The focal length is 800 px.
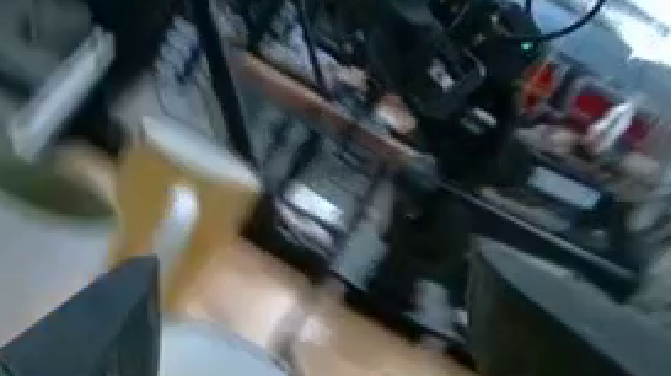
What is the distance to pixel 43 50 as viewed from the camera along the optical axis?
3.517 metres

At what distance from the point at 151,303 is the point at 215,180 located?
0.420 meters

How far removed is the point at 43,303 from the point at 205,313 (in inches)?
7.94

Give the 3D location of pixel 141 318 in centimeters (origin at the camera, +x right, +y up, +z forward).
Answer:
(-2.2, -1.4, 8.7)

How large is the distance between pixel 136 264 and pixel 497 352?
0.045 metres

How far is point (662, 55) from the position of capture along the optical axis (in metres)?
4.878

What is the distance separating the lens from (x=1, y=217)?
0.380 meters

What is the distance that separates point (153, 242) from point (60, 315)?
1.417 feet

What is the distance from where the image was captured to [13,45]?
11.181 ft

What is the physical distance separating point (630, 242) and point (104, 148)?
556 millimetres

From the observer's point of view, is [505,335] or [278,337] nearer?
[505,335]

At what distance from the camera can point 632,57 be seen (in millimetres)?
4920

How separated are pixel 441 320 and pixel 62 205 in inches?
17.26

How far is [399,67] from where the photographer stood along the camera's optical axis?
25.31 inches

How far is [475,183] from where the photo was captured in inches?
29.44

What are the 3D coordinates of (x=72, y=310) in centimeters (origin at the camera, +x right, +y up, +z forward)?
(-2.8, -1.3, 8.2)

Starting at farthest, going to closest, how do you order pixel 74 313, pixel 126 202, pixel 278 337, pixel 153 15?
pixel 153 15 > pixel 278 337 > pixel 126 202 > pixel 74 313

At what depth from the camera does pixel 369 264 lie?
0.793 meters

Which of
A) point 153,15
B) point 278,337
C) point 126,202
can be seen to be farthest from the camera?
point 153,15

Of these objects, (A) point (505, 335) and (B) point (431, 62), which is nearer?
(A) point (505, 335)

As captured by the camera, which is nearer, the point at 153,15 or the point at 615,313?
the point at 615,313

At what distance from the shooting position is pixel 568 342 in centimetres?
8.2

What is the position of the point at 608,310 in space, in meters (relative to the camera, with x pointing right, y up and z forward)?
(0.028, -0.013, 0.089)
